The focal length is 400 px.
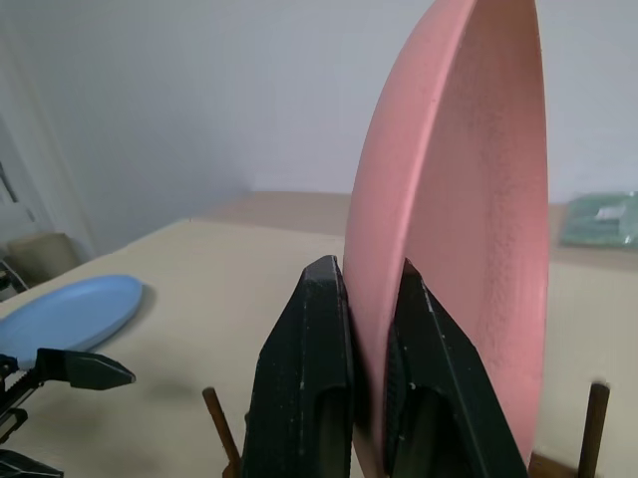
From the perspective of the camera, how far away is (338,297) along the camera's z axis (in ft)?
0.229

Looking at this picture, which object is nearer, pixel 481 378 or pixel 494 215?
pixel 481 378

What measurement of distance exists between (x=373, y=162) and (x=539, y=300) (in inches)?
6.59

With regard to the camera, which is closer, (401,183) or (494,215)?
(401,183)

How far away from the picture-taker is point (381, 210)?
0.219 ft

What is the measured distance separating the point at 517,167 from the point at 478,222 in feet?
0.112

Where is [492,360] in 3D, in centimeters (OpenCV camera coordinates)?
(8.6, 5.9, 18.7)

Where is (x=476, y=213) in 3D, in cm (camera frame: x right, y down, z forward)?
(7.1, -1.1, 17.2)

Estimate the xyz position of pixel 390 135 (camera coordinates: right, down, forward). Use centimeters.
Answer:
(1.4, -1.8, 7.0)

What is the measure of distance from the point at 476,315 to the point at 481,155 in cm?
7.5

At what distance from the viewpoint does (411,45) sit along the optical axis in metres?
0.079

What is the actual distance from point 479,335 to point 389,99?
14.9 cm

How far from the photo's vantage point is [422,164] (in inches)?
2.51

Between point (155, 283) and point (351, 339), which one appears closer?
point (351, 339)

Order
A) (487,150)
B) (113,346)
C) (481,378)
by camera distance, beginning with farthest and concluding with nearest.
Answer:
1. (113,346)
2. (487,150)
3. (481,378)

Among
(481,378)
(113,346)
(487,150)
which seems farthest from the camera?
(113,346)

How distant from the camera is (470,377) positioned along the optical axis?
0.059 metres

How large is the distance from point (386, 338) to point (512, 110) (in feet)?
0.473

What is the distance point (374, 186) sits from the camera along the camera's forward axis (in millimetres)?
70

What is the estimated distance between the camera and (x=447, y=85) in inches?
2.65

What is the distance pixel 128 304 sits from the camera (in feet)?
1.746

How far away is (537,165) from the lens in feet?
0.604
